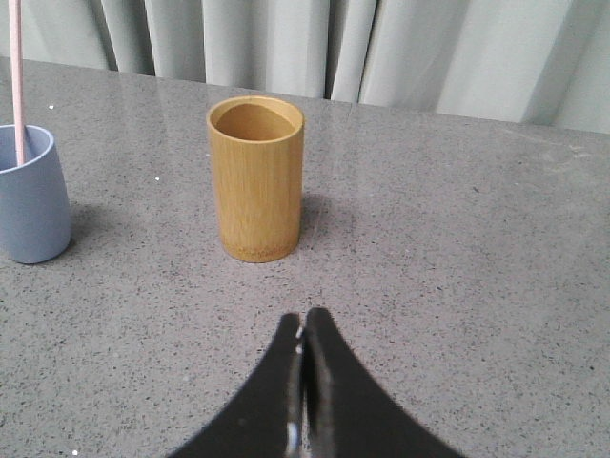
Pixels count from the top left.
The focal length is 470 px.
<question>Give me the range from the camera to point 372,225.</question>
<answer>483 mm</answer>
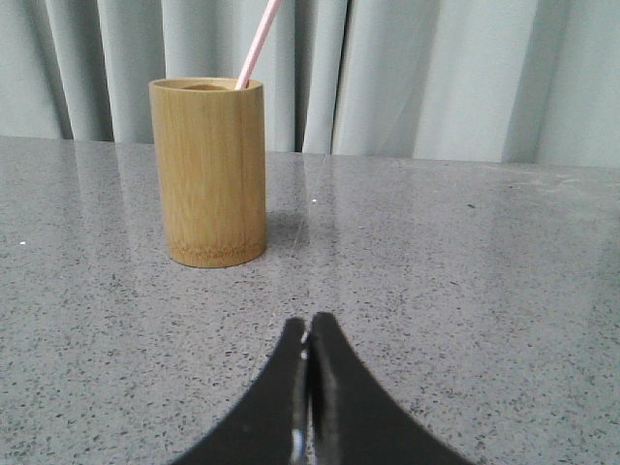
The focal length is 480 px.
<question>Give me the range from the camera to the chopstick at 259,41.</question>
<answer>363 mm</answer>
